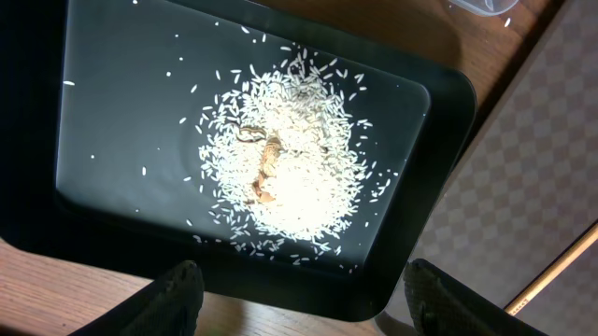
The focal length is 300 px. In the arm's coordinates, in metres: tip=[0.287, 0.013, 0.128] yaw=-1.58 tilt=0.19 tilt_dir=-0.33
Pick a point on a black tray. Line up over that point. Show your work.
Black tray: at (125, 48)
Where the gripper would land: (289, 165)
Gap right in the image ~ -0.107 m
Gap up in the image ~ 0.079 m
Image right, in the arm's axes = (cos(yaw), sin(yaw)) = (cos(-1.58), sin(-1.58)) = (-0.009, -1.000)
Image up, in the arm's axes = (-sin(yaw), cos(yaw)) = (1.000, -0.009)
Move = gap right * image right + gap up * image up = -0.107 * (-0.009, -1.000) + 0.079 * (1.000, -0.009) = (0.080, 0.106) m
New position = tip + move = (0.287, 0.013) + (0.080, 0.106) = (0.367, 0.119) m
Distance to move = sqrt(0.080**2 + 0.106**2) = 0.133 m
Lined up to begin with (within 0.02 m)? 0.133 >= 0.02, so no
